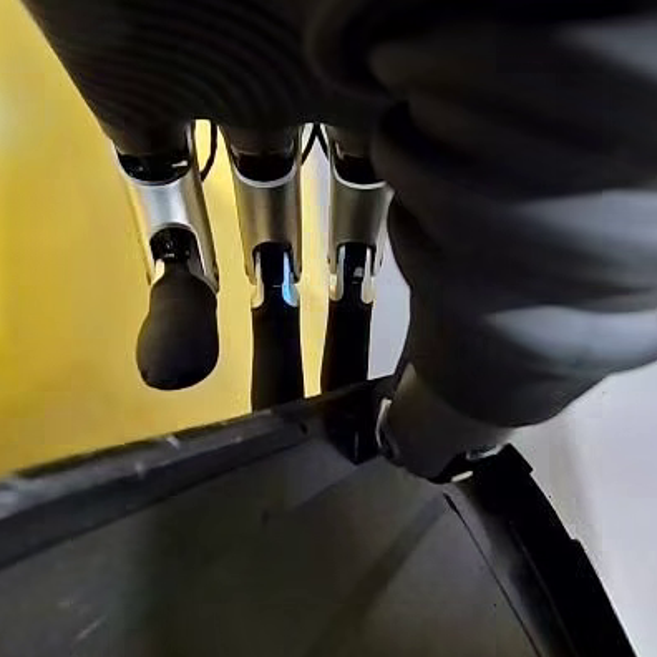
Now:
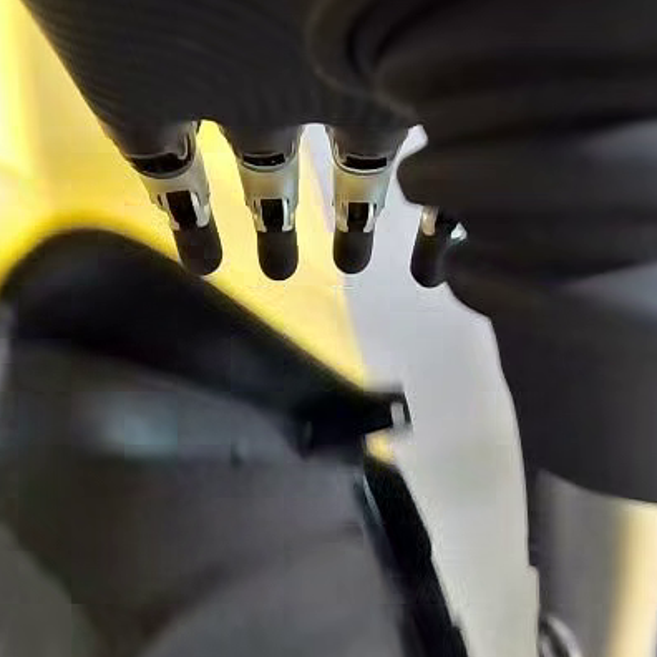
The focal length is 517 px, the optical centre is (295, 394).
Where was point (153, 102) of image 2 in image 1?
on the gripper
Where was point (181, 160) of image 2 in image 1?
on the gripper
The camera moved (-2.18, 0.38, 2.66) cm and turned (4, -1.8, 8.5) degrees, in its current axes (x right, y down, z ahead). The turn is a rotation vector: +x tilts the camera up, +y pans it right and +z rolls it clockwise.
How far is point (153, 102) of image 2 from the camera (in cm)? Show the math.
In image 1: it moves with the camera, so can't triangulate
Depth by eye: about 8.8 cm
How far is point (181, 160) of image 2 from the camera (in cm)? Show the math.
In image 1: it moves with the camera, so can't triangulate
Depth by eye: about 12.1 cm
